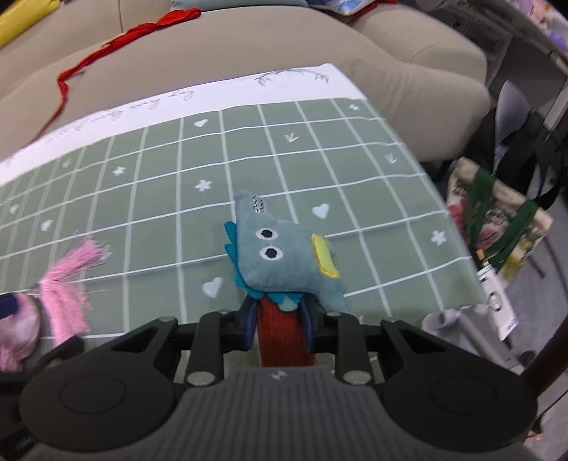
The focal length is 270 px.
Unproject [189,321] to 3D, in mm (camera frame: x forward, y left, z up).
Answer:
(166, 60, -55)

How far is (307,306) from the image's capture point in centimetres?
11.7

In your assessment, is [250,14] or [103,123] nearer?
[103,123]

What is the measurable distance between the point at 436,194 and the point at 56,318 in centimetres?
35.6

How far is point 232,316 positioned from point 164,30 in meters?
0.686

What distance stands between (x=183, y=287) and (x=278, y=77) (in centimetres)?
31.2

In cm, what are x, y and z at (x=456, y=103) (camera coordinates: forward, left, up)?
(45.5, -40.7, 31.4)

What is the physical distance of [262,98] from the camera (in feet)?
0.972

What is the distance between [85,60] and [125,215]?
55.9 cm

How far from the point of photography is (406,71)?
1.384 ft

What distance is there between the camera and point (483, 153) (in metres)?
0.493

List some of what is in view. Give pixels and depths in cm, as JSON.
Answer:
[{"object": "floral tote bag", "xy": [497, 227], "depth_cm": 49.3}, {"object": "blue-grey plush dinosaur", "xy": [280, 255], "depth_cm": 13.4}]

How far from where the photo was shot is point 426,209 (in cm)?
21.4

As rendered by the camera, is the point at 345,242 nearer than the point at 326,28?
Yes

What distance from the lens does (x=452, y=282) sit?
7.09 inches

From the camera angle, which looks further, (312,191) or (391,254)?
(312,191)

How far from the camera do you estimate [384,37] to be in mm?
476

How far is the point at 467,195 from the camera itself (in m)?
0.538
